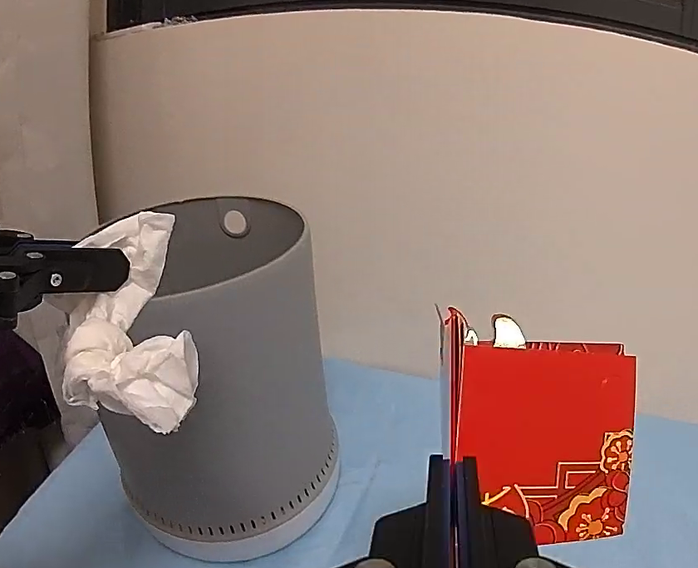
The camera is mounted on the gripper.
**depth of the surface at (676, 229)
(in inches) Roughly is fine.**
20 inches

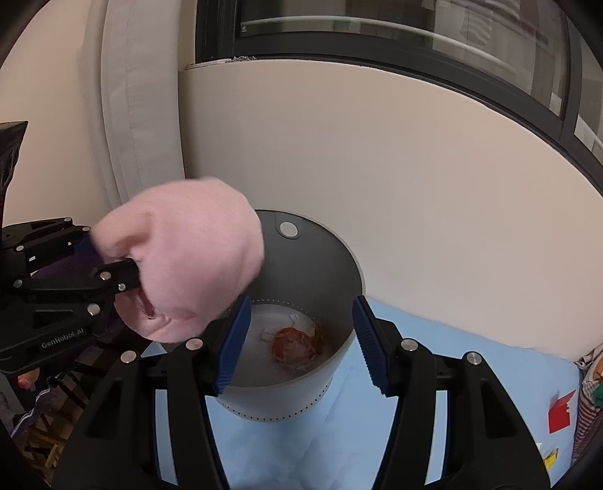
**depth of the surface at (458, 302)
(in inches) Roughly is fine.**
17 inches

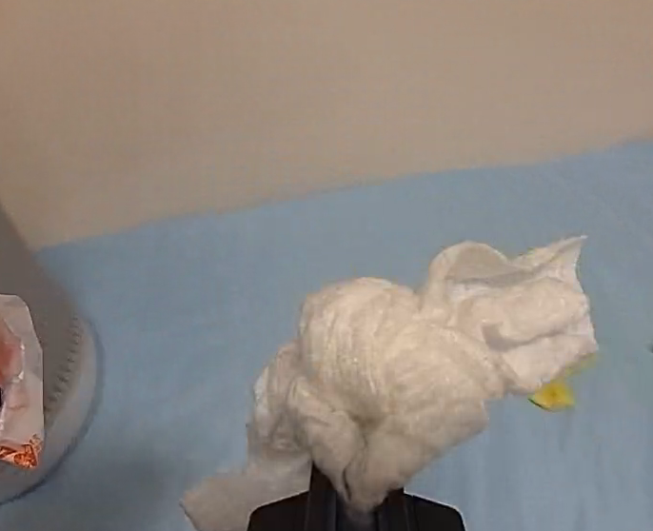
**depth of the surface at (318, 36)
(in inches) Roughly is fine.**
22 inches

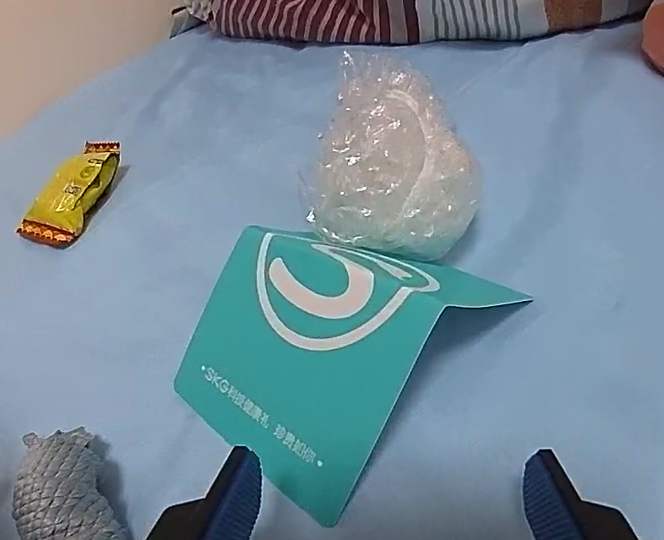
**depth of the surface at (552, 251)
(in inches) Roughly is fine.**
7 inches

